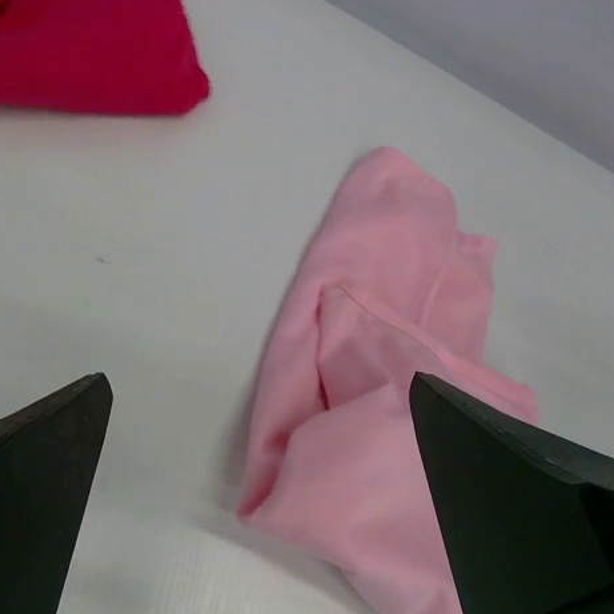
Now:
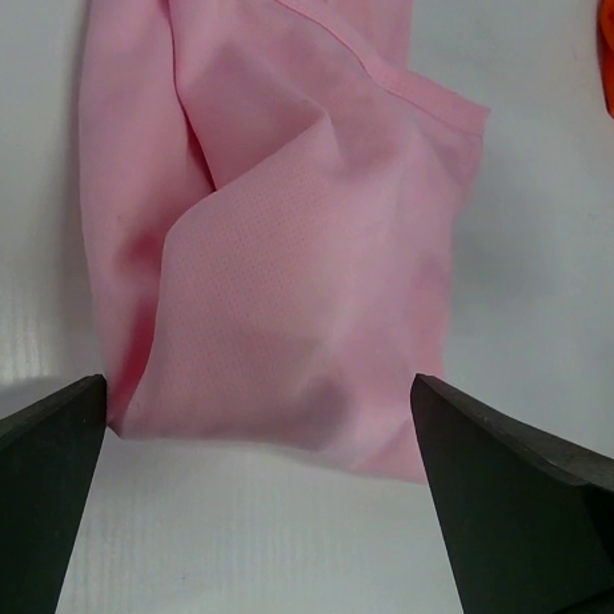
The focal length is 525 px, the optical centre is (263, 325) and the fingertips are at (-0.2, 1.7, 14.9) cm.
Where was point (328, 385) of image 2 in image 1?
[372, 532]
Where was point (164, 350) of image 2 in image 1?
[278, 489]
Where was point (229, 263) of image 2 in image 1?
[323, 449]
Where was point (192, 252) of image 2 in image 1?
[305, 441]
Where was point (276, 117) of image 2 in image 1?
[365, 379]
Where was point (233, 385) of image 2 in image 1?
[311, 516]
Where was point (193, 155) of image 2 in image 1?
[320, 396]
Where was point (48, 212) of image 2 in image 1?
[235, 416]
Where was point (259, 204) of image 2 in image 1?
[345, 421]
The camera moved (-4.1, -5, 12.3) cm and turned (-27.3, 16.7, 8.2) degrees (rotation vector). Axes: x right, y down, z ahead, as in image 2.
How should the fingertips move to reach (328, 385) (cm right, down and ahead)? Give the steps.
In image 1: (372, 532)
Lens distortion: small
Corrected for the turn = (372, 532) rotated by (27.3, -16.7, -8.2) degrees = (222, 264)
Disparity in y = 264 - 385 = -121 px
Pixels from centre = 264 - 325 = -61 px
Depth = (focal length * move down - pixels from centre * move ahead) / disparity = (525 * (-5) - (-61) * 12.3) / (-121) = (-2625 - (-750.3)) / (-121) = -1874.7 / (-121) = 15.5 cm
Right of the camera = (x - centre x) * depth / focal length = (328 - 263) * 15.5 / 525 = 1.9 cm
Down from the camera = (y - centre y) * depth / focal length = (385 - 325) * 15.5 / 525 = 1.8 cm
From the fingertips = (right, down, depth) - fingertips = (1.9, 1.8, 15.5) - (-0.2, 1.7, 14.9) = (2.1, 0.1, 0.6) cm
Between the fingers? maybe
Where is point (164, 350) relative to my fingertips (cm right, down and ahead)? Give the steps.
In image 1: (278, 489)
Lens distortion: small
Corrected for the turn = (278, 489) rotated by (27.3, -16.7, -8.2) degrees = (127, 241)
Disparity in y = 241 - 350 = -109 px
Pixels from centre = 241 - 325 = -84 px
Depth = (focal length * move down - pixels from centre * move ahead) / disparity = (525 * (-5) - (-84) * 12.3) / (-109) = (-2625 - (-1033.2)) / (-109) = -1591.8 / (-109) = 14.6 cm
Right of the camera = (x - centre x) * depth / focal length = (164 - 263) * 14.6 / 525 = -2.8 cm
Down from the camera = (y - centre y) * depth / focal length = (350 - 325) * 14.6 / 525 = 0.7 cm
From the fingertips = (right, down, depth) - fingertips = (-2.8, 0.7, 14.6) - (-0.2, 1.7, 14.9) = (-2.6, -1.0, -0.3) cm
Between the fingers? maybe
